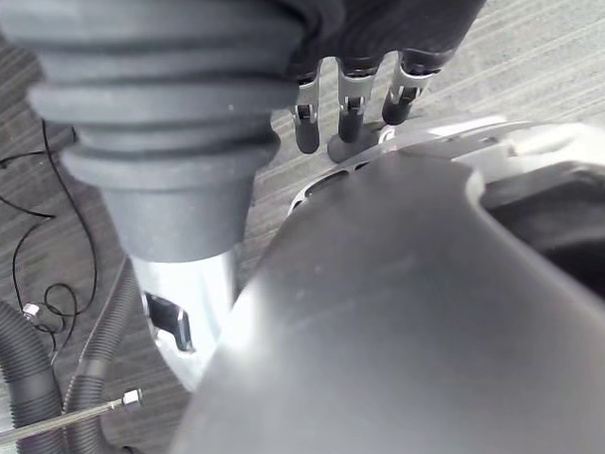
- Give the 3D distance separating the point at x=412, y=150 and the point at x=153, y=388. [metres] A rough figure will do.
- 0.91 metres
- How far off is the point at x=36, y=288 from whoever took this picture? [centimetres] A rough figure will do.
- 76 centimetres
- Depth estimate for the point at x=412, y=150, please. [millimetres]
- 175 millimetres
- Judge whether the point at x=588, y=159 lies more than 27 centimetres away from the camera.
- no
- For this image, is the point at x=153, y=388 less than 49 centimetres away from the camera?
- no
